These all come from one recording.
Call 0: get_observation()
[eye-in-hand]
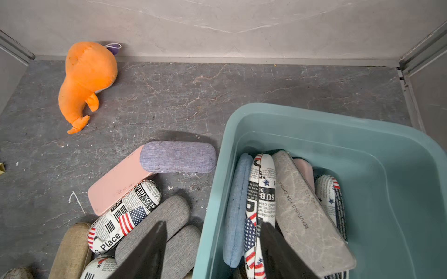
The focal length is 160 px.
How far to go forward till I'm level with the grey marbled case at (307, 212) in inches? Along where the gripper points, the separation between its tips and the grey marbled case at (307, 212) is 3.7 inches.
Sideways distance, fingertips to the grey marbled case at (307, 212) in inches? The TCP must translate sideways to align with the grey marbled case at (307, 212), by 5.1 inches to the right.
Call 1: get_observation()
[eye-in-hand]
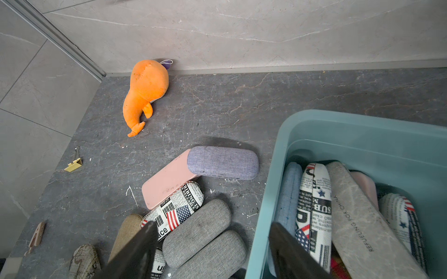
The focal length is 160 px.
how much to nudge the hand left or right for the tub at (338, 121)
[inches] The lateral shift required before the jaws line up with the tub at (338, 121) is 5.6 inches to the right.
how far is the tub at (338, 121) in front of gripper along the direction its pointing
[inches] Ignoring sideways offset, the tub at (338, 121) is ahead of the fingertips along the gripper's pointing direction by 4.3 inches.
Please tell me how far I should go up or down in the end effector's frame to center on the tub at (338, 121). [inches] In the wrist camera image, the vertical offset of the tub at (338, 121) from the gripper's pointing line is 1.0 inches up.
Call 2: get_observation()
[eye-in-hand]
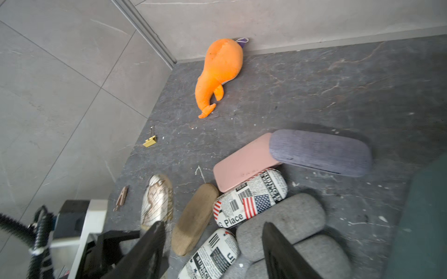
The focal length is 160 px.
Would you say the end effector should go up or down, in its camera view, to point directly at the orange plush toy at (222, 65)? Judging by the wrist camera, the tool tip reaches alignment with the orange plush toy at (222, 65) by moving up.
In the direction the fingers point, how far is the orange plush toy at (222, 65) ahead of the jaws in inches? The remaining forward travel before the fingers are even with the orange plush toy at (222, 65) is 16.7 inches.
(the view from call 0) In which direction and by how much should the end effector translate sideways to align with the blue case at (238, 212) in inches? The arm's lateral step to align the jaws with the blue case at (238, 212) is 1.3 inches to the right.
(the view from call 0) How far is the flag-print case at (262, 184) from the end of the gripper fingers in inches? The gap from the gripper tips to the flag-print case at (262, 184) is around 4.9 inches.
